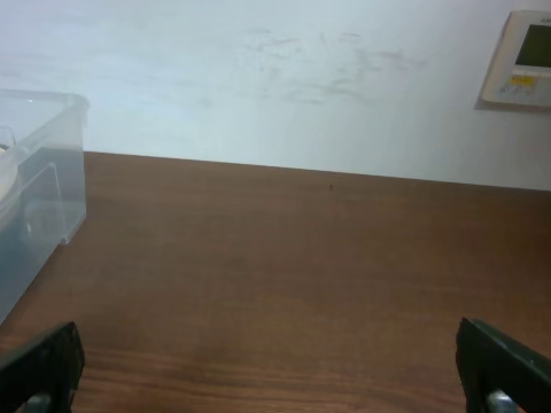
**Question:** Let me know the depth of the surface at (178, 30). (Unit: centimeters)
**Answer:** 52.6

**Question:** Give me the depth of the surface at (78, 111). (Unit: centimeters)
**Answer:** 37.8

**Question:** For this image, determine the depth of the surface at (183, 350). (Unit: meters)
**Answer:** 0.294

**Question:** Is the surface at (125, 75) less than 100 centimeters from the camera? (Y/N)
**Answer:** Y.

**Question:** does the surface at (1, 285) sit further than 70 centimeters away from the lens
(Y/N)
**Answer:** N.

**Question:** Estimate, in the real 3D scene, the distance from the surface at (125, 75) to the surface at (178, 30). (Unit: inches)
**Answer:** 4.2

